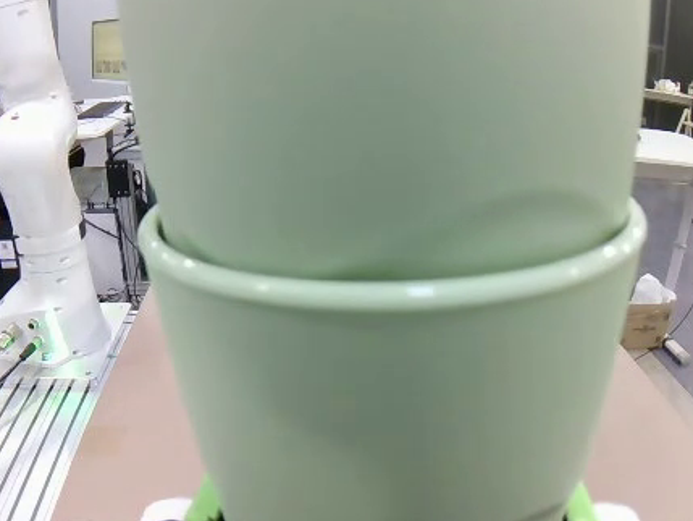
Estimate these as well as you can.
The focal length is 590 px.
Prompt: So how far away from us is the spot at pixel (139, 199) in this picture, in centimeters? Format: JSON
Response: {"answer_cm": 244.9}

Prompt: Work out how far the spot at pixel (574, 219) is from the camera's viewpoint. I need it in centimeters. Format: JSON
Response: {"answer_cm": 6.2}

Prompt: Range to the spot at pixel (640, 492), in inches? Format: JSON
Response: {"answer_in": 17.1}

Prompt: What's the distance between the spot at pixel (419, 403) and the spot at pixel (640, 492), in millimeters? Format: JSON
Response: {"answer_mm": 484}

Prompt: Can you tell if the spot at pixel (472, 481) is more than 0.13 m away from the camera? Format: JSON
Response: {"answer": false}

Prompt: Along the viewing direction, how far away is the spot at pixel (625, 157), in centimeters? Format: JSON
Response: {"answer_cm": 6.4}

